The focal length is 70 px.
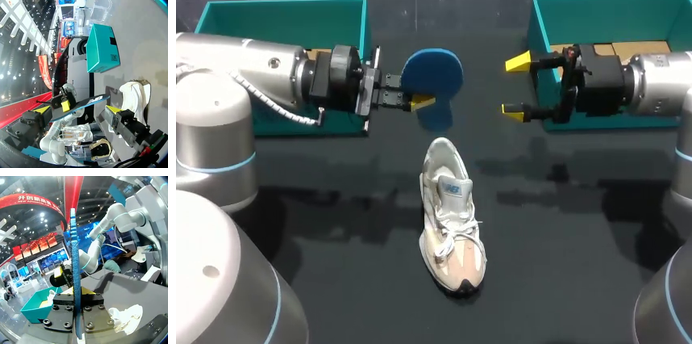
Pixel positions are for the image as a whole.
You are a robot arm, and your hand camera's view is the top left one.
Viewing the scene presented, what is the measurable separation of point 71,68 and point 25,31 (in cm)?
556.0

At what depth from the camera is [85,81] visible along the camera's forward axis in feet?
9.03

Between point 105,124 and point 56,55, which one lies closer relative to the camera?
point 105,124

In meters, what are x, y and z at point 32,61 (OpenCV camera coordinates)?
(-4.570, -1.968, 5.299)

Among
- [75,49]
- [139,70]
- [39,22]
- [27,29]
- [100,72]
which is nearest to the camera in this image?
[139,70]

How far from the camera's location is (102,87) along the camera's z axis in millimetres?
736

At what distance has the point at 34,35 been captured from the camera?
4509 mm

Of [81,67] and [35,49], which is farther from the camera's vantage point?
[35,49]

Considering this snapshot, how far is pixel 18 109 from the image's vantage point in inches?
137.84

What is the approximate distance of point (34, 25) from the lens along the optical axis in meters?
4.06

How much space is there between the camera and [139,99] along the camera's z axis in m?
0.19

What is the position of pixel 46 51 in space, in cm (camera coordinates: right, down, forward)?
(-369.0, -326.7, 624.5)

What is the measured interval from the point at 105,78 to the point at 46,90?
24.060 ft

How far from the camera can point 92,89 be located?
282.8cm

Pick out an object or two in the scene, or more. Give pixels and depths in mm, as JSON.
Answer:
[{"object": "shoe", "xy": [136, 96], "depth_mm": 191}]

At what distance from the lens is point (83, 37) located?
271.2cm

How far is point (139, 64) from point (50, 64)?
7151 millimetres

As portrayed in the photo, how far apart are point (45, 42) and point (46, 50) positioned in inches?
38.69
